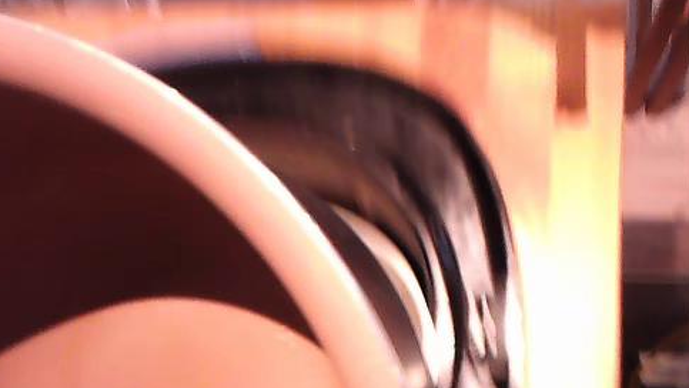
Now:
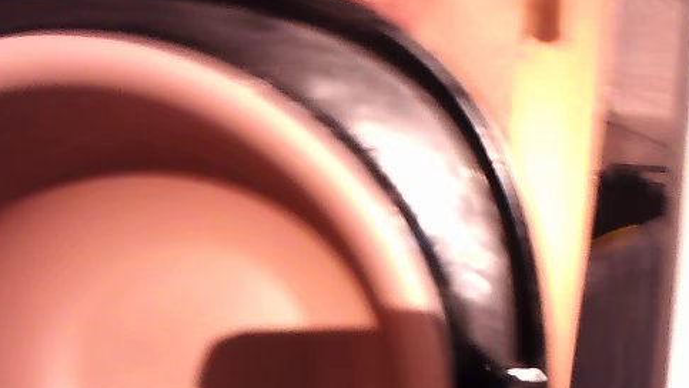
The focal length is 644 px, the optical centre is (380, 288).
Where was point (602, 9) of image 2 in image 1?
[621, 85]
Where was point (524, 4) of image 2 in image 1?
[555, 88]
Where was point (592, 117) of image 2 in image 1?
[620, 167]
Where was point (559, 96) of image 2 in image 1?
[590, 152]
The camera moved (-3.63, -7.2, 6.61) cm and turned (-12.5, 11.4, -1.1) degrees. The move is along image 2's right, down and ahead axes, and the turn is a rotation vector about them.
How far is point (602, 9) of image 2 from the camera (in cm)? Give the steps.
Match in image 1: (621, 85)
Lens distortion: small
With the camera's turn undone = (621, 85) rotated by (12.5, -11.4, 1.1) degrees = (504, -63)
Parallax in x = 504 - 602 = -98 px
Pixels from centre = 504 - 380 = 124 px
Depth = (focal length · move right - pixels from centre · move ahead) / parallax = (644 · (-3.63) - 124 · 6.61) / (-98) = (-2337.72 - 819.64) / (-98) = -3157.36 / (-98) = 32.2 cm
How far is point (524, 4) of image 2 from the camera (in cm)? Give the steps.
Match in image 1: (555, 88)
Lens distortion: small
With the camera's turn undone = (555, 88) rotated by (12.5, -11.4, 1.1) degrees = (438, -67)
Parallax in x = 438 - 524 = -86 px
Pixels from centre = 438 - 380 = 58 px
Depth = (focal length · move right - pixels from centre · move ahead) / parallax = (644 · (-3.63) - 58 · 6.61) / (-86) = (-2337.72 - 383.38) / (-86) = -2721.1 / (-86) = 31.6 cm
